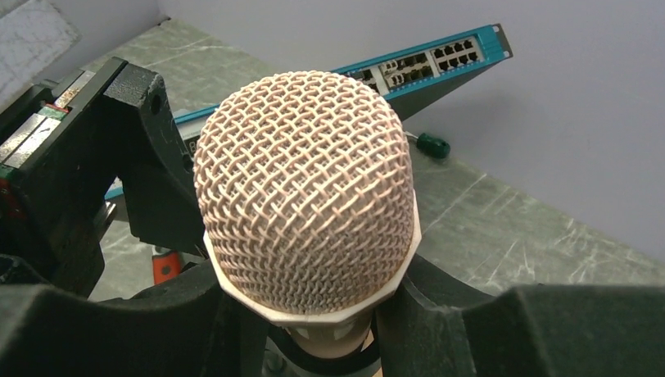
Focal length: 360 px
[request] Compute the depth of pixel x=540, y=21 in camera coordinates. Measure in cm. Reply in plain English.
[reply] About 43.8 centimeters from the camera.
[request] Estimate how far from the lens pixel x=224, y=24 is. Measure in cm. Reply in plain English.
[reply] It's roughly 76.1 centimeters from the lens.
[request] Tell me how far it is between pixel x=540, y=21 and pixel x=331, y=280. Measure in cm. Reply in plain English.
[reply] It comes to 50.3 centimeters.
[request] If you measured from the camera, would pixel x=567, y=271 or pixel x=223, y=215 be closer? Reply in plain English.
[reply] The closer one is pixel x=223, y=215.
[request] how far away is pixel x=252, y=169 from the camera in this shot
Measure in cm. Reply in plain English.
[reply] 7.0 centimeters or so.
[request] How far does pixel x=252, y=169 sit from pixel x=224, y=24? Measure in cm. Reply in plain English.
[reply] Around 80.4 centimeters, point to point.
